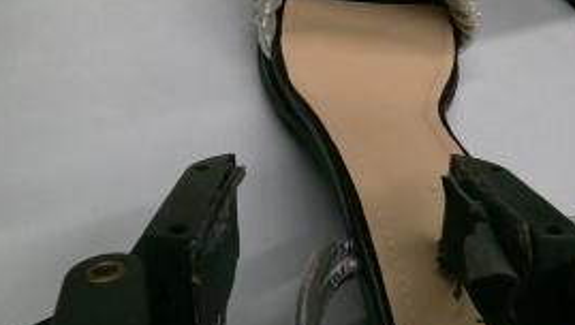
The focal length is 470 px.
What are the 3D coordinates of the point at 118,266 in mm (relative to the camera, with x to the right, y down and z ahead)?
(-26, 16, 71)

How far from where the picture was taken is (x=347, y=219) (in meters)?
0.115

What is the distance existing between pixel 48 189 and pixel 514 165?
175 millimetres

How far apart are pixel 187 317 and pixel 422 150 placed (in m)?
0.092

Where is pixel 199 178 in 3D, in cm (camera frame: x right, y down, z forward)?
(-1.7, 0.3, 9.2)

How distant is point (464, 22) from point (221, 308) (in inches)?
6.47

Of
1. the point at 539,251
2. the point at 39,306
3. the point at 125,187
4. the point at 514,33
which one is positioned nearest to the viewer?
the point at 539,251

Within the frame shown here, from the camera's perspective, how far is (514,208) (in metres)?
0.076

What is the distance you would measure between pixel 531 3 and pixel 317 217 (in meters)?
0.198

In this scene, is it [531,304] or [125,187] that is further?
[125,187]

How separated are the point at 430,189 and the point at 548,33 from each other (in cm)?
17.9

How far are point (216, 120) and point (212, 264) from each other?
0.310ft

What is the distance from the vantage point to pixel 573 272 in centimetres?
7.0

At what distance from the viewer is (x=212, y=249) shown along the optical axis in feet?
0.262

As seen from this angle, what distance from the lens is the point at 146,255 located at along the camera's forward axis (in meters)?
0.073

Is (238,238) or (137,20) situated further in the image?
(137,20)

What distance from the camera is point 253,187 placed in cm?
15.8

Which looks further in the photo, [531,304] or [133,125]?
[133,125]

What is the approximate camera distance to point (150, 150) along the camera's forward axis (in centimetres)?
15.6

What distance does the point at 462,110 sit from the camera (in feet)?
0.660

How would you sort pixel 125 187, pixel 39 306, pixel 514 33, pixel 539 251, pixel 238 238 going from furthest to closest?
pixel 514 33 > pixel 125 187 > pixel 39 306 > pixel 238 238 > pixel 539 251

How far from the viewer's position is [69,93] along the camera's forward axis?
0.526 feet

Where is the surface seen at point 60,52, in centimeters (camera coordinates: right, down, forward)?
(-8.1, -3.9, 16.8)
